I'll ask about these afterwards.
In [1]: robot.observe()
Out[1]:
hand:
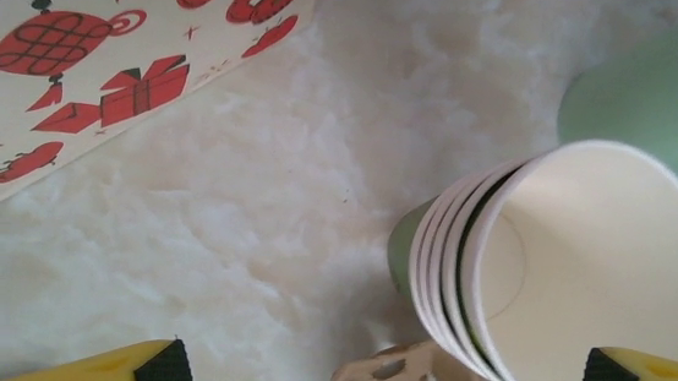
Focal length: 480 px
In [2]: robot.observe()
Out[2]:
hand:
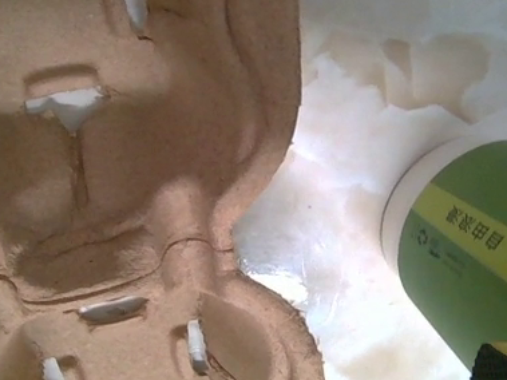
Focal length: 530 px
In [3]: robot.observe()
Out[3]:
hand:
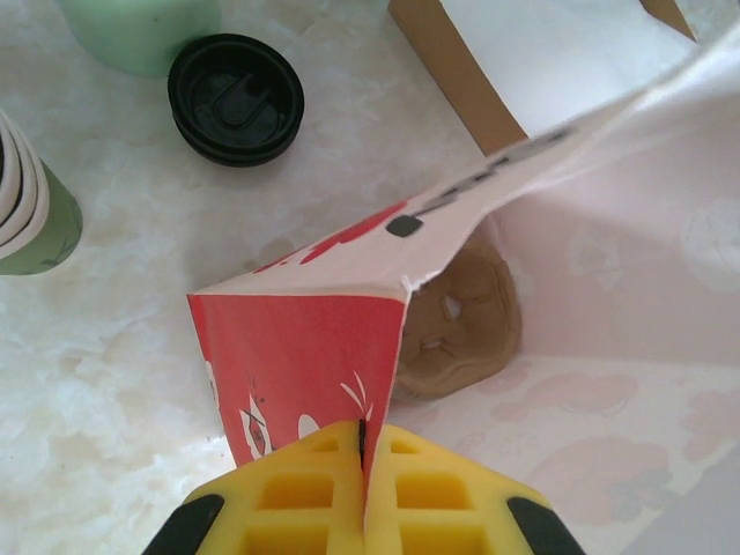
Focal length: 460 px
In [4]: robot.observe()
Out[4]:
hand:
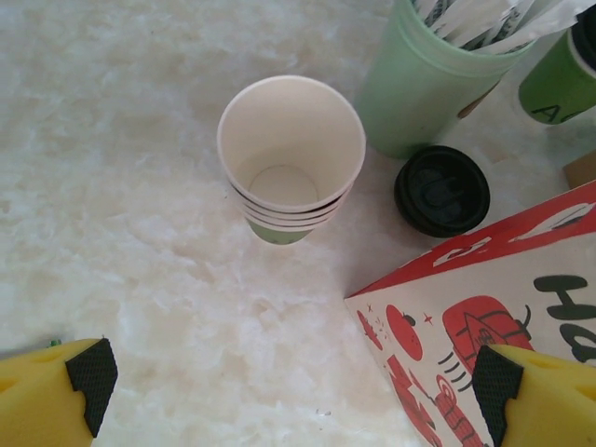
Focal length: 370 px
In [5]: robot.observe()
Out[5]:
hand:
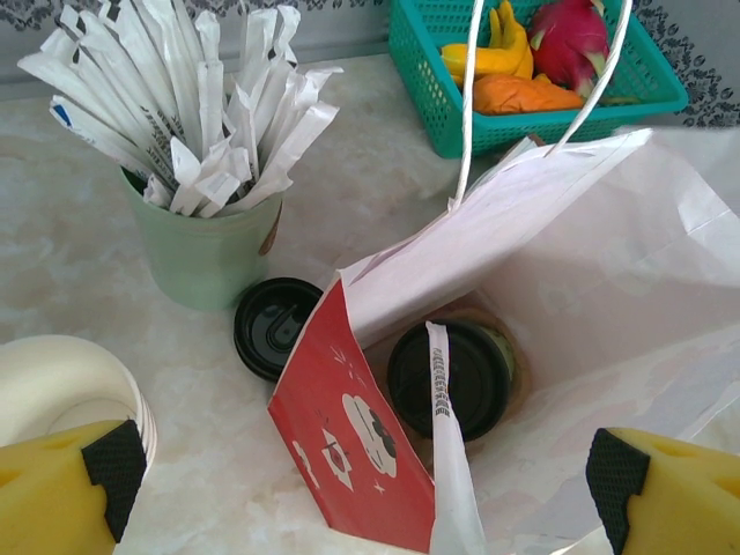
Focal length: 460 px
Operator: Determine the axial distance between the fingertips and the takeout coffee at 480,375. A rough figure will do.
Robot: Along the tool axis, the takeout coffee at 480,375 sits beyond the tool tip by 18 cm.
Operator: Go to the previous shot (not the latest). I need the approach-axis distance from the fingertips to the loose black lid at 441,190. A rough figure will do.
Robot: The gripper's remaining advance to be level with the loose black lid at 441,190 is 28 cm.
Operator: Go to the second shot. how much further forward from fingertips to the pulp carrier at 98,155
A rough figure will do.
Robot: The approach-axis offset between the TCP and the pulp carrier at 98,155 is 5 cm.
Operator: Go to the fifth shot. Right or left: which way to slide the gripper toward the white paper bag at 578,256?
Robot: For alignment with the white paper bag at 578,256, the direction of travel is right.
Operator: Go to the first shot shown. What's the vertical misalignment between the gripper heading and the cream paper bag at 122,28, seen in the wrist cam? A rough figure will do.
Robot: Looking through the wrist camera, the vertical separation between the gripper's forward line and the cream paper bag at 122,28 is 5 cm up.
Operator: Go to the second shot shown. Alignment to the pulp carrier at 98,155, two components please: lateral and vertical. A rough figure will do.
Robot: The sideways and vertical offset from the gripper's axis to the pulp carrier at 98,155 is 3 cm left and 2 cm up.
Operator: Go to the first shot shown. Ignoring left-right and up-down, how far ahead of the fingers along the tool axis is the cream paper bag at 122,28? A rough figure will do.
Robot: Counting only the direction the gripper points, the cream paper bag at 122,28 is ahead of the jaw tips by 12 cm.
